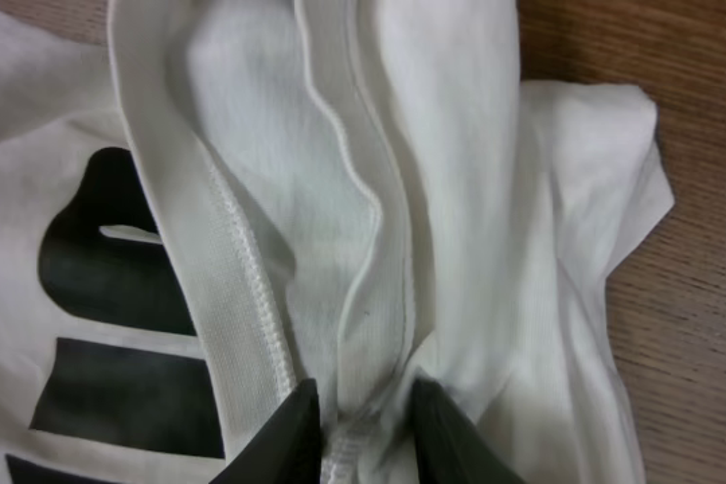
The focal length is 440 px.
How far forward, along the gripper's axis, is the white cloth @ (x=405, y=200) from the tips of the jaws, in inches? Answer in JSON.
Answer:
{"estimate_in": 0.9}
